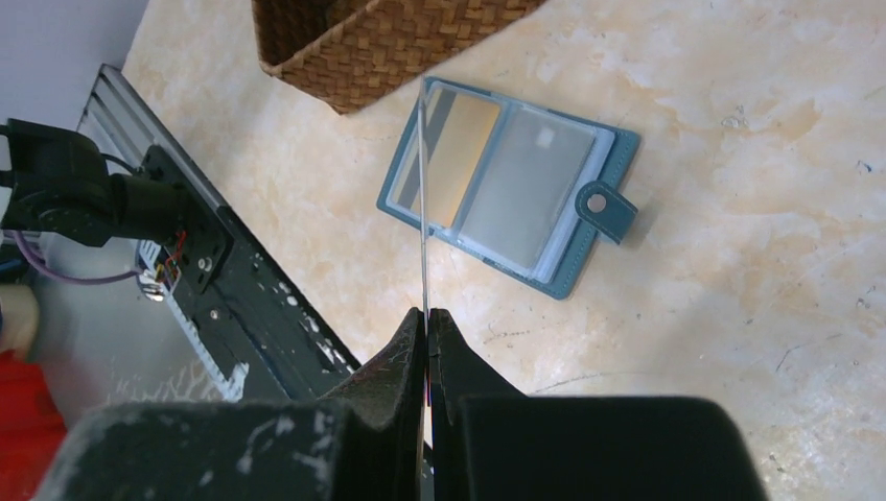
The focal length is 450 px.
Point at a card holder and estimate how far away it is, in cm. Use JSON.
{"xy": [527, 164], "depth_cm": 27.8}
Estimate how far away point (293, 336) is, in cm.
38.2
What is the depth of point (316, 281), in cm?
37.5
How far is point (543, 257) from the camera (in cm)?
26.8
